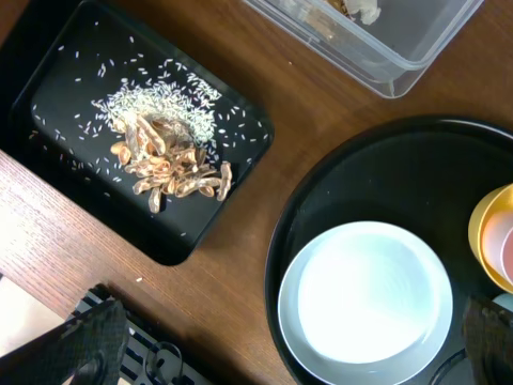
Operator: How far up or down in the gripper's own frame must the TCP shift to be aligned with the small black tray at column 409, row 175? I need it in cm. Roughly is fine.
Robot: down: 8
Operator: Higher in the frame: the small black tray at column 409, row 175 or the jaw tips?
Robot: the small black tray at column 409, row 175
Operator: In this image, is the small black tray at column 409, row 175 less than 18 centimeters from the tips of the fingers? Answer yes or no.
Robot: no
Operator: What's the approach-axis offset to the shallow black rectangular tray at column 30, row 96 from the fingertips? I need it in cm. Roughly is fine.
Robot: 32
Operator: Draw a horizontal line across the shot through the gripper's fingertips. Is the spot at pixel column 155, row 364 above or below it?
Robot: below
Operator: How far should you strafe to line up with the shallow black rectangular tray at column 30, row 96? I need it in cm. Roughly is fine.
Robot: left: 30
